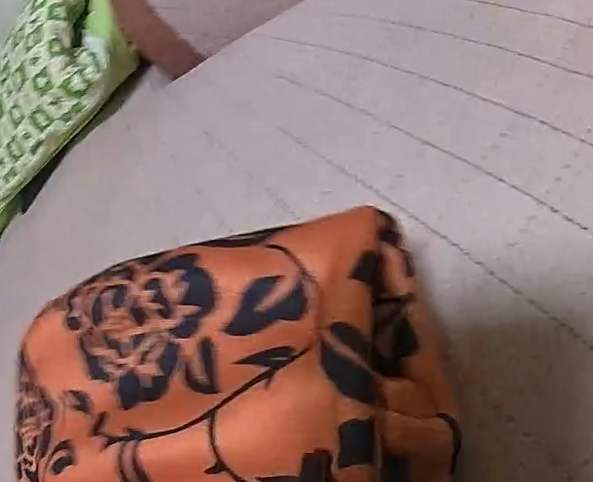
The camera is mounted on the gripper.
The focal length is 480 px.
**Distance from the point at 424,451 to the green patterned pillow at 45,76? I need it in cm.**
72.8 centimetres

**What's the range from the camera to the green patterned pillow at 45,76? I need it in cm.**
62.6 centimetres

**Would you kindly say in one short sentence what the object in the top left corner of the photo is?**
It looks like a green and white patterned pillow or cushion.

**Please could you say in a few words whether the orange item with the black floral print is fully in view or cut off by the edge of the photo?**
Cut off at the bottom

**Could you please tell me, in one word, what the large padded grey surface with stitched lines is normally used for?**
Resting

